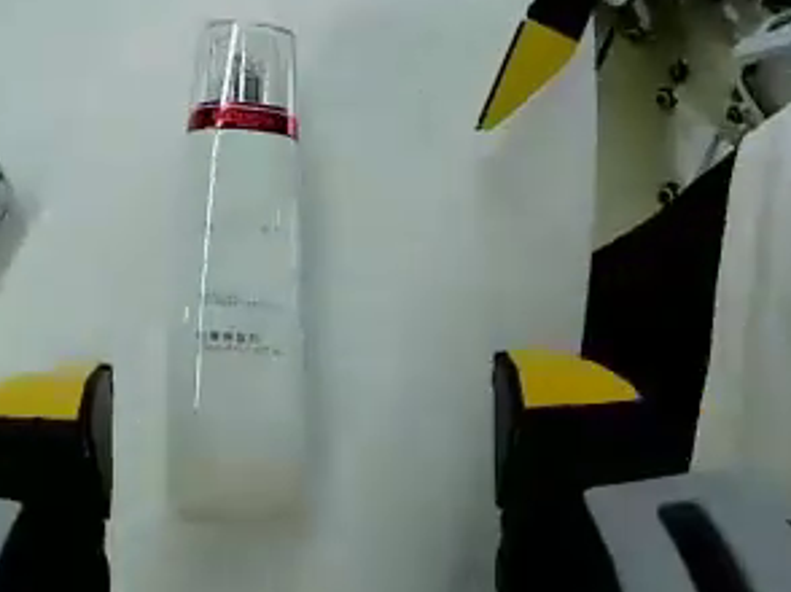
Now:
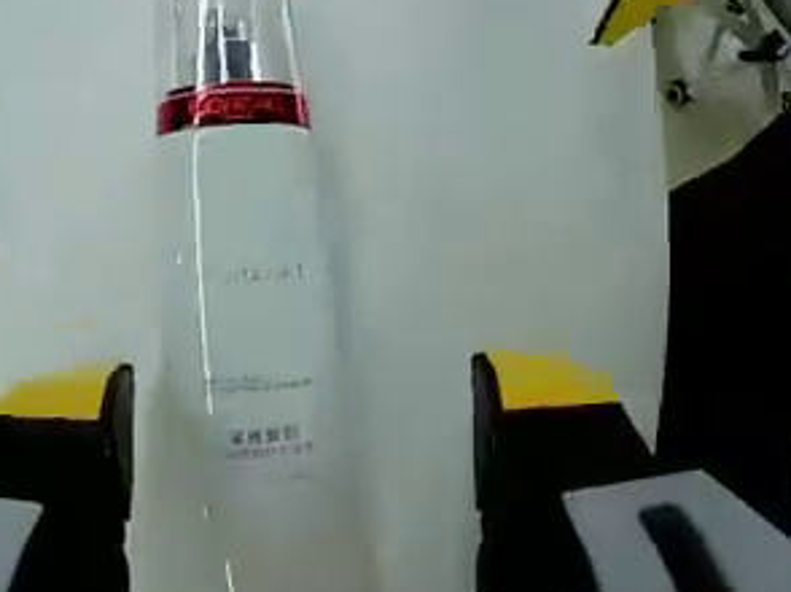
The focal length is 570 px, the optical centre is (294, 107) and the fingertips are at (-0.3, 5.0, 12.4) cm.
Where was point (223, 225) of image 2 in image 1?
[228, 205]
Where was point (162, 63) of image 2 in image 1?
[197, 82]
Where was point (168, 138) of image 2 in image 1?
[195, 134]
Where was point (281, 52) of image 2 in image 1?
[283, 90]
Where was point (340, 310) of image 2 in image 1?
[311, 288]
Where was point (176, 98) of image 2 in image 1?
[204, 108]
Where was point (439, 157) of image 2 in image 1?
[402, 180]
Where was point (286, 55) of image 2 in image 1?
[287, 92]
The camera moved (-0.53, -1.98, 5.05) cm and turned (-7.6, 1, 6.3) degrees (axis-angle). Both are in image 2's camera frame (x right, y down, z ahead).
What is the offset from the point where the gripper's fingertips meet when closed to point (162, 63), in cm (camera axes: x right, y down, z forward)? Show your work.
Match in image 1: (197, 82)
Lens distortion: small
With the camera's turn undone = (197, 82) rotated by (7.6, -1, -6.3) degrees = (179, 17)
Disparity in y = 17 - 63 = -46 px
Pixels from centre = 17 - 107 = -90 px
Depth = (focal length * move down - pixels from centre * move ahead) / disparity = (570 * (-1.98) - (-90) * 5.05) / (-46) = (-1128.6 - (-454.5)) / (-46) = -674.1 / (-46) = 14.7 cm
Right of the camera = (x - centre x) * depth / focal length = (162 - 294) * 14.7 / 570 = -3.4 cm
Down from the camera = (y - centre y) * depth / focal length = (63 - 107) * 14.7 / 570 = -1.1 cm
From the fingertips = (right, down, depth) - fingertips = (-3.4, -1.1, 14.7) - (-0.3, 5.0, 12.4) = (-3.1, -6.1, 2.3) cm
Between the fingers? no
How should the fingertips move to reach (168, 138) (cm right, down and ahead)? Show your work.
Match in image 1: (195, 134)
Lens distortion: small
With the camera's turn undone = (195, 134) rotated by (7.6, -1, -6.3) degrees = (184, 70)
Disparity in y = 70 - 138 = -68 px
Pixels from centre = 70 - 107 = -37 px
Depth = (focal length * move down - pixels from centre * move ahead) / disparity = (570 * (-1.98) - (-37) * 5.05) / (-68) = (-1128.6 - (-186.85)) / (-68) = -941.75 / (-68) = 13.8 cm
Right of the camera = (x - centre x) * depth / focal length = (168 - 294) * 13.8 / 570 = -3.1 cm
Down from the camera = (y - centre y) * depth / focal length = (138 - 107) * 13.8 / 570 = 0.8 cm
From the fingertips = (right, down, depth) - fingertips = (-3.1, 0.8, 13.8) - (-0.3, 5.0, 12.4) = (-2.8, -4.2, 1.4) cm
Between the fingers? no
